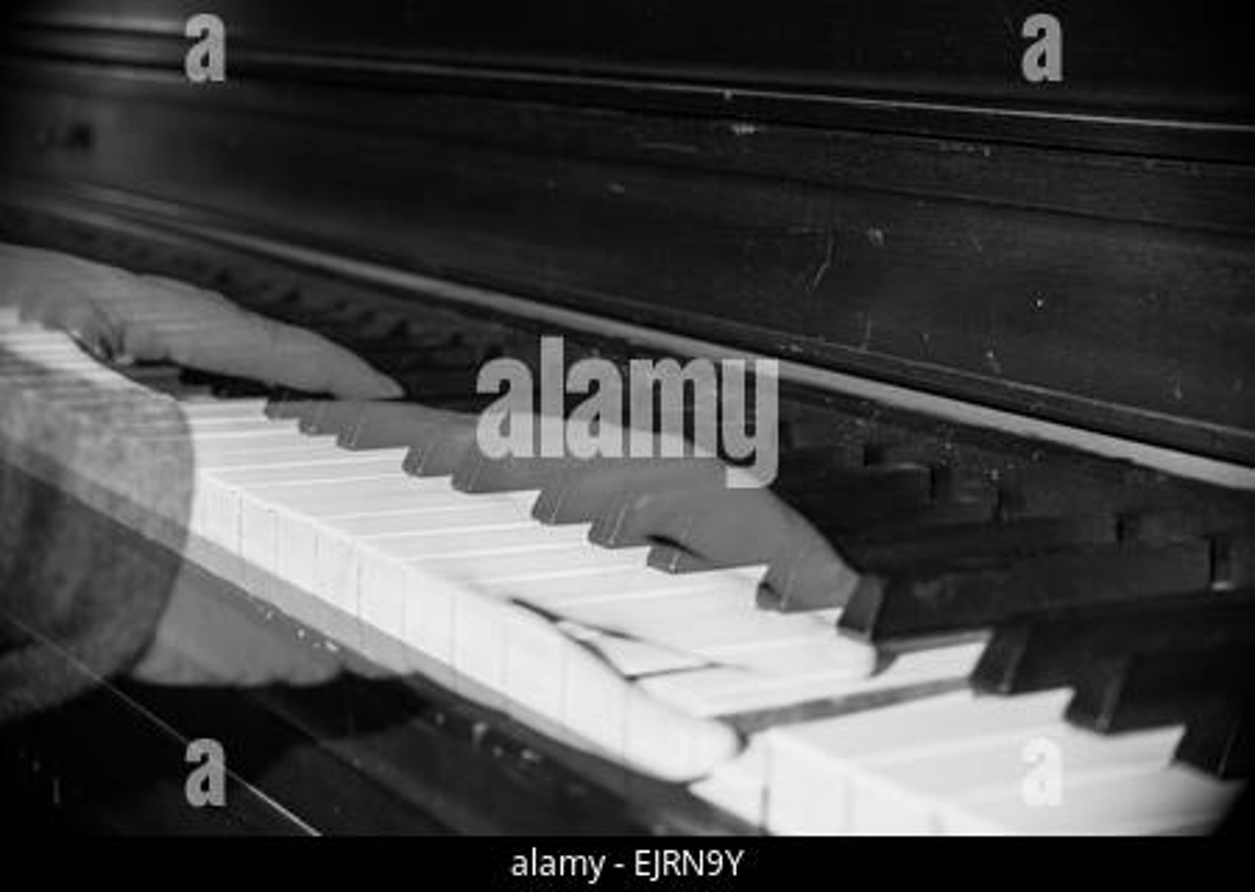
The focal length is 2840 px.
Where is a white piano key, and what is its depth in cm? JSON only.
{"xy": [997, 776], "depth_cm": 57.5}
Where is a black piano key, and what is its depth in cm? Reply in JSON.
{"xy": [1022, 589], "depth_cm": 65.9}
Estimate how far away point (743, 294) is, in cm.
89.5
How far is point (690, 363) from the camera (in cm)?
90.3
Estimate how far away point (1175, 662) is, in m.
0.607
